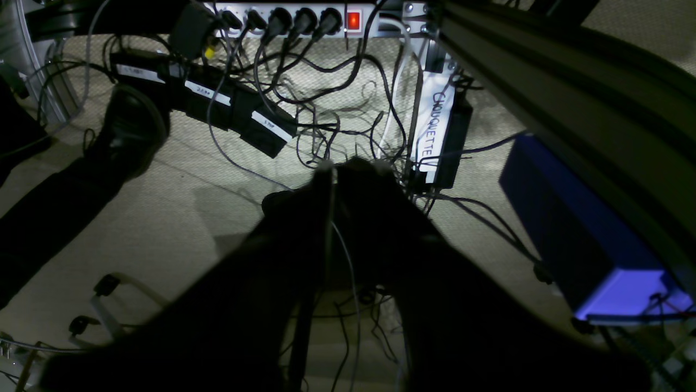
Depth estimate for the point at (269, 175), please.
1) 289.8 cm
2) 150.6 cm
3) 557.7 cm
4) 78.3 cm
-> 4
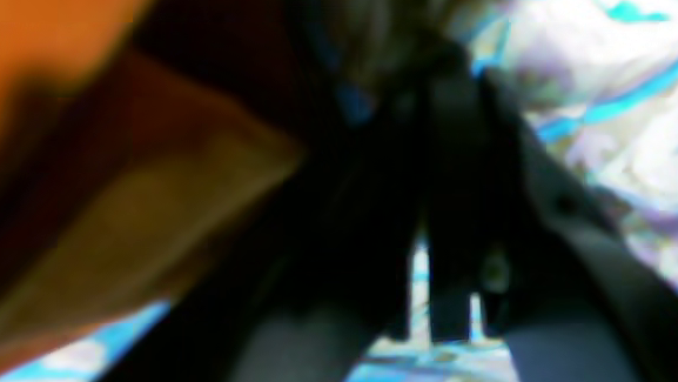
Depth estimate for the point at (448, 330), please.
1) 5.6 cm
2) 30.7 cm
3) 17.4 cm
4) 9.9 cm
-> 4
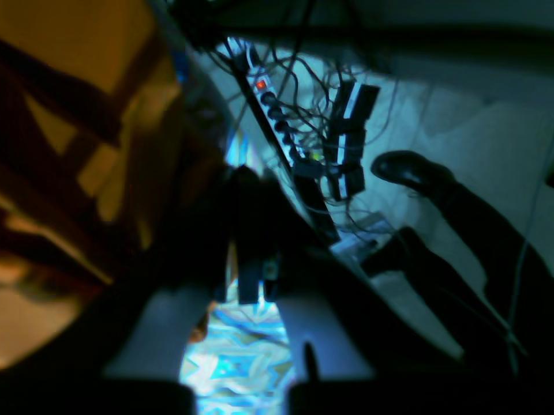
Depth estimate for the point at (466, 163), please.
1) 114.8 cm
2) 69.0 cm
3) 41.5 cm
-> 1
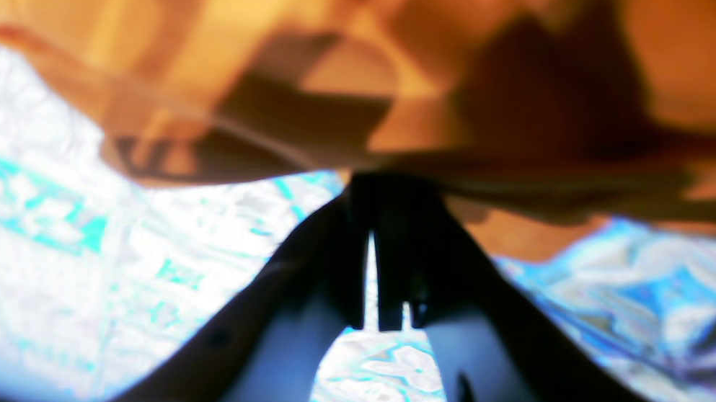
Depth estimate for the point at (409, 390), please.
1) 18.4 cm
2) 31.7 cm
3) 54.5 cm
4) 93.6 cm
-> 2
